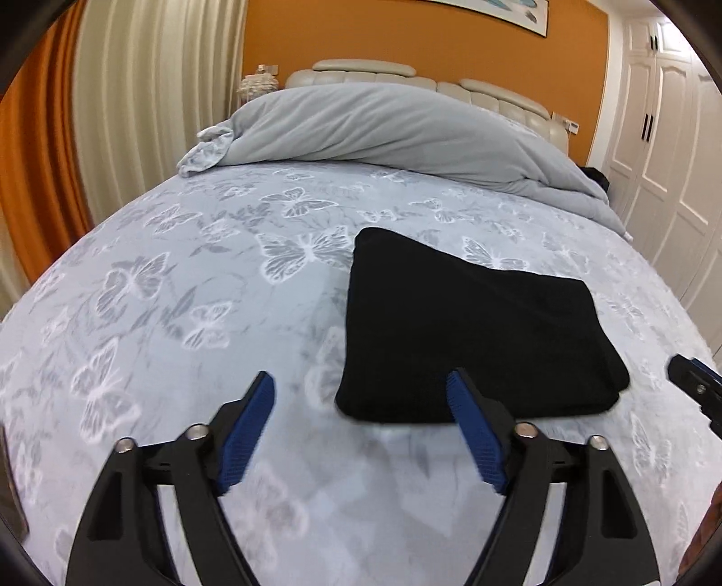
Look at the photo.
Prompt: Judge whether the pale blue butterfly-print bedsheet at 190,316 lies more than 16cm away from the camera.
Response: yes

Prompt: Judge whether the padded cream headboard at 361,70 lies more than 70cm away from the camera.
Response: yes

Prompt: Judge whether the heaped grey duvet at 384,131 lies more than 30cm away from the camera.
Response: yes

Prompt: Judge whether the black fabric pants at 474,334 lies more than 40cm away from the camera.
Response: no

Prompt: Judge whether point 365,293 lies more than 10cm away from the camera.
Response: yes

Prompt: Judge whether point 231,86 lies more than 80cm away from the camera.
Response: yes

